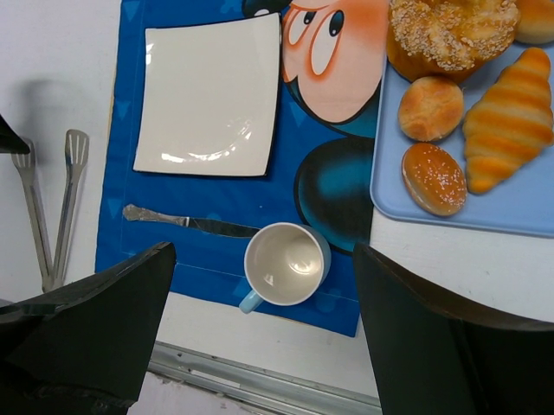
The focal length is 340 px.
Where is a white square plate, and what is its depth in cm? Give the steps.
Position in the image: (212, 84)
Opposite edges: (202, 175), (214, 23)
Size in pixels = sqrt((214 - 202)^2 + (175 - 23)^2) = 152 px
Physical size ≈ 21.3 cm
Distance = focal length * physical size / size in pixels = 340 * 21.3 / 152 = 47.6 cm
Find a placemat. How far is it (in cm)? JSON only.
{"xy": [314, 185], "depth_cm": 43.0}
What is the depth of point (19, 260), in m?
0.598
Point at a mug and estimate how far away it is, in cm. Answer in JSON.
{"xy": [287, 257], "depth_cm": 42.0}
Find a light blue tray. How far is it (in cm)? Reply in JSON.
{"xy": [518, 207], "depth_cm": 36.0}
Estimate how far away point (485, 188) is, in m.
0.354
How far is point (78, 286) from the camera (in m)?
0.094
